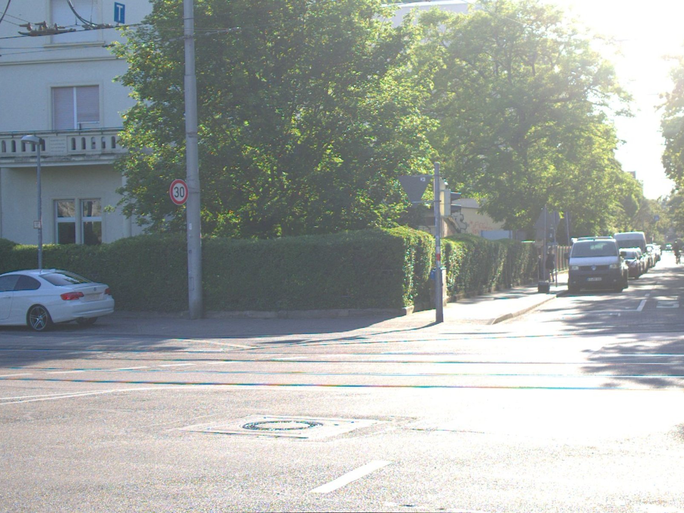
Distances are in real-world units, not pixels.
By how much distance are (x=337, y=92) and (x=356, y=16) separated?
3348 millimetres

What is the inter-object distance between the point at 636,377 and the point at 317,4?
25020 mm

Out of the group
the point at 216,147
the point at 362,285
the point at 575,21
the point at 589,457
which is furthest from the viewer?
the point at 575,21

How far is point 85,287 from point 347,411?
67.3ft

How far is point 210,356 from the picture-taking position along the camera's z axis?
71.9 ft

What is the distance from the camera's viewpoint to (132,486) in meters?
8.99

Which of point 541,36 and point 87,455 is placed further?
point 541,36

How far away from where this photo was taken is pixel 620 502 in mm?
8481

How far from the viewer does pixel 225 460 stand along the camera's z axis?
10143 mm

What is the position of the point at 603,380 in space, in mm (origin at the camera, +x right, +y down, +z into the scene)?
(3012, 1420, 16847)

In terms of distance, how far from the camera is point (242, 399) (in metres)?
14.7

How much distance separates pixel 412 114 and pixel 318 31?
3352 millimetres

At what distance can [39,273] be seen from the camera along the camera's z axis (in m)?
33.8

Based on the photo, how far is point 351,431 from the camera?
12084mm

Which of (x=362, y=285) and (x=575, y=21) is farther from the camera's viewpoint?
(x=575, y=21)

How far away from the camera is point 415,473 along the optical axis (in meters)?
9.55

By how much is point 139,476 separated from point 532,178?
209 feet

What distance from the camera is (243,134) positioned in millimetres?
40827

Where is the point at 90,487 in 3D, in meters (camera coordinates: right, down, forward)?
(-1.54, 1.40, 8.97)

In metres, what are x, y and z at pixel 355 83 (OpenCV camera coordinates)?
(0.38, -4.68, 39.83)

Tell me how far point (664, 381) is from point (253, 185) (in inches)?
1045

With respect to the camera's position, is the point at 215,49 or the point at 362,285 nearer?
the point at 362,285

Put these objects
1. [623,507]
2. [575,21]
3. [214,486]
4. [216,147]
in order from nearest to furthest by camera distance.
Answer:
[623,507] → [214,486] → [216,147] → [575,21]
